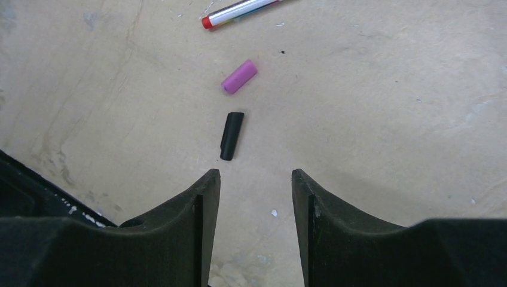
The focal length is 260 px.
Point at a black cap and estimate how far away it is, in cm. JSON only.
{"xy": [231, 136], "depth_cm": 21.2}
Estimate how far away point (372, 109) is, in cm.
19.0
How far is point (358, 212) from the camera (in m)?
0.085
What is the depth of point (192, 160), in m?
0.234
